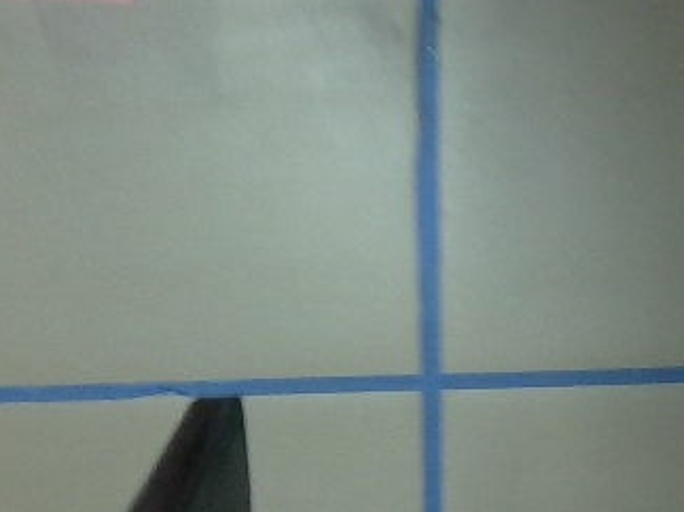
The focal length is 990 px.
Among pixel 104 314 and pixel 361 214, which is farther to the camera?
pixel 104 314

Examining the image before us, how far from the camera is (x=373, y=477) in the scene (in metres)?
0.510

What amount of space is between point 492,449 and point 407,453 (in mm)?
42

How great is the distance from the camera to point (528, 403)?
0.475 metres

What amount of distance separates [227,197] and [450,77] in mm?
110

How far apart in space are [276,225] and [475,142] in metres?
0.094

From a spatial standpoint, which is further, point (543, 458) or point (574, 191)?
point (543, 458)

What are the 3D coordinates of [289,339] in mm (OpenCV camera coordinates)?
(-24, 38, 469)

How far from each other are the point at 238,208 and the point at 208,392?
105mm

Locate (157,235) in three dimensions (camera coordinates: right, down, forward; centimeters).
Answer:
(-7.9, -0.9, 44.4)

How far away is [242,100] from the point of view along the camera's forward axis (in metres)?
0.404

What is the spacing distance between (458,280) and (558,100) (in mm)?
97

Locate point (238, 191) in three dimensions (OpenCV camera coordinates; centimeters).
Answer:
(-4.3, -2.8, 42.8)

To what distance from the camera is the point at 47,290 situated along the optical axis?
0.466 metres

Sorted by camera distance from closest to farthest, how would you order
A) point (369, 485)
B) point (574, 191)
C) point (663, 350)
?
point (574, 191)
point (663, 350)
point (369, 485)

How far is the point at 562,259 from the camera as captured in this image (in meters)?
0.430

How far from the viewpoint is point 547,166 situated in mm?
405

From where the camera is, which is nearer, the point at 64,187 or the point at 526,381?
the point at 64,187

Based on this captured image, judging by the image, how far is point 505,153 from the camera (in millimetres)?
404

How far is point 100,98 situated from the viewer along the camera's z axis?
1.346 feet

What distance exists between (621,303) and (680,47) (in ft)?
0.409

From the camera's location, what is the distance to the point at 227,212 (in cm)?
43.4

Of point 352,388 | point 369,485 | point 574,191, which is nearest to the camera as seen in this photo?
point 574,191
